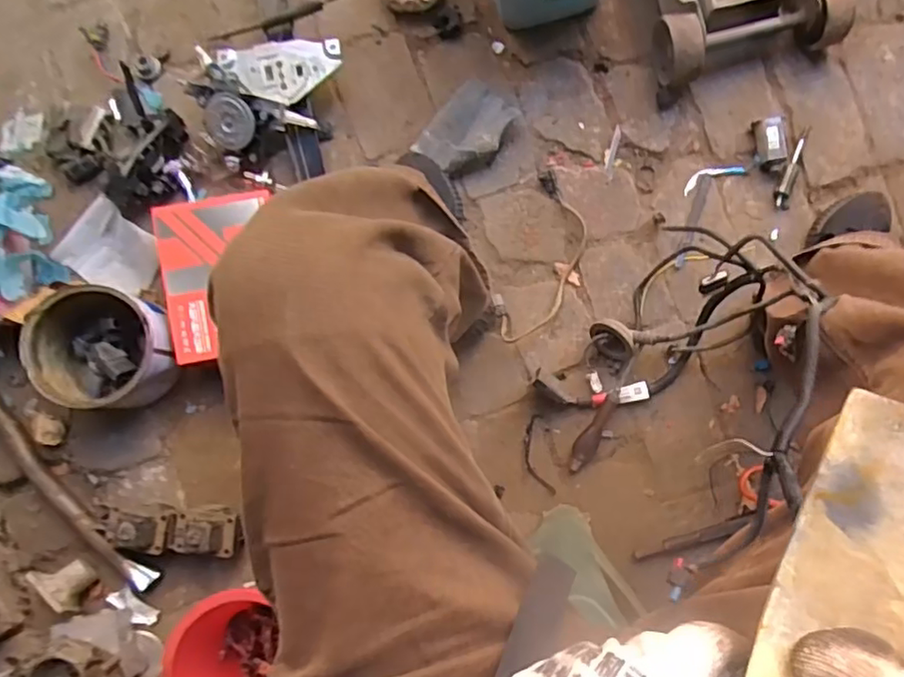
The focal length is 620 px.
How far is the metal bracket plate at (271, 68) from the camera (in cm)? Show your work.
Opposite edges: (215, 61), (340, 46)
Actual size ≈ 17.2 cm
Size in the image = √((340 − 215)² + (61 − 46)²) = 126 px
Depth = focal length × actual size / size in the image = 620 × 17.2 / 126 = 84.6 cm
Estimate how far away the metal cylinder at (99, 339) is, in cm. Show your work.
Opposite edges: (18, 349), (172, 349)
Actual size ≈ 19.6 cm
Size in the image = 172 − 18 = 154 px
Depth = focal length × actual size / size in the image = 620 × 19.6 / 154 = 78.9 cm
